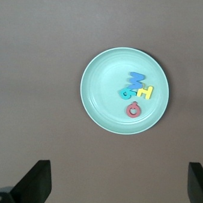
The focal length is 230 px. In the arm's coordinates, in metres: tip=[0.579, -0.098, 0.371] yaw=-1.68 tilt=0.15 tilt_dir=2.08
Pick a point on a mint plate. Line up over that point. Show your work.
Mint plate: pixel (100, 102)
Spot straight below the gripper: (150, 84)
Offset right in the image ≈ -0.118 m
Offset up in the image ≈ -0.043 m
Image right, in the arm's axes = (cos(yaw), sin(yaw)) = (cos(-1.68), sin(-1.68)) = (-0.109, -0.994)
Image up, in the arm's axes = (-sin(yaw), cos(yaw)) = (0.994, -0.109)
Move = offset right * image right + offset up * image up = -0.118 * (-0.109, -0.994) + (-0.043) * (0.994, -0.109) = (-0.030, 0.122) m
Goal = tip + move = (0.579, -0.098) + (-0.030, 0.122) = (0.549, 0.024) m
Distance to move = sqrt((-0.030)^2 + 0.122^2) = 0.126 m
Lined up to begin with (within 0.02 m)? 0.126 >= 0.02, so no
